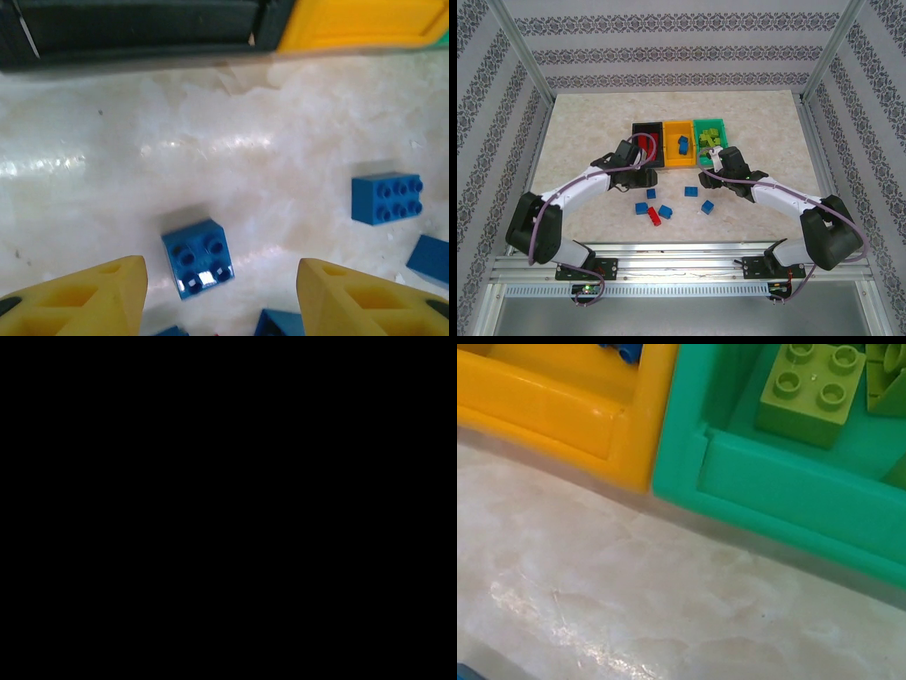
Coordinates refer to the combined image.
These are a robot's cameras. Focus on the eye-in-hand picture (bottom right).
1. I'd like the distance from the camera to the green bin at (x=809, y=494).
Estimated at 14.3 cm.
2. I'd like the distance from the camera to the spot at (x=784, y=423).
Estimated at 18.4 cm.
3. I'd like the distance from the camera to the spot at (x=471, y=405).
Estimated at 17.1 cm.
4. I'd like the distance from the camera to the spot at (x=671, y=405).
Estimated at 14.1 cm.
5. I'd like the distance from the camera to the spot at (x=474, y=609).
Estimated at 17.8 cm.
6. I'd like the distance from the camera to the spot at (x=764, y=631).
Estimated at 16.9 cm.
